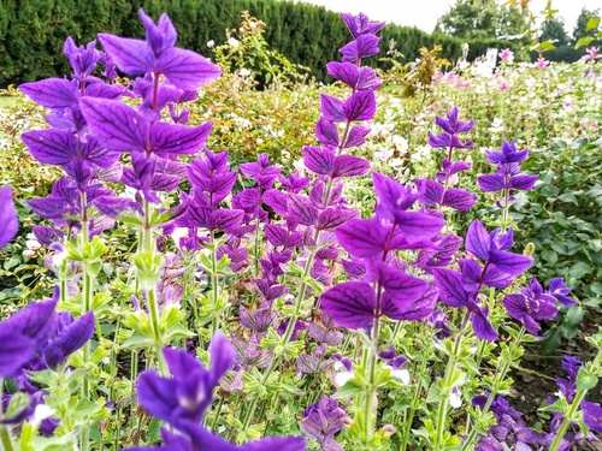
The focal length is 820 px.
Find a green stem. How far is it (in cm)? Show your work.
Location: (371, 380)
Edge pixels: (366, 445), (378, 286)
Size in pixels = sqrt((378 - 366)^2 + (445 - 286)^2) = 159 px
Physical size ≈ 9.0 cm
Distance from the camera = focal length * physical size / size in pixels = 820 * 9.0 / 159 = 46.4 cm
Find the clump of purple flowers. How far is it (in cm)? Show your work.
Location: (537, 303)
Edge pixels: (509, 314), (570, 290)
Size in pixels = sqrt((570 - 509)^2 + (314 - 290)^2) = 66 px
Physical size ≈ 5.1 cm
Distance from the camera = focal length * physical size / size in pixels = 820 * 5.1 / 66 = 63.4 cm
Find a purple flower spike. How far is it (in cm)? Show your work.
Location: (160, 55)
Edge pixels: (100, 34), (218, 76)
Size in pixels = sqrt((218 - 100)^2 + (76 - 34)^2) = 125 px
Physical size ≈ 6.4 cm
Distance from the camera = focal length * physical size / size in pixels = 820 * 6.4 / 125 = 42.0 cm
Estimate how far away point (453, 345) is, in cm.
55.7
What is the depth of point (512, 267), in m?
0.495
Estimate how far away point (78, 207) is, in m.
0.533
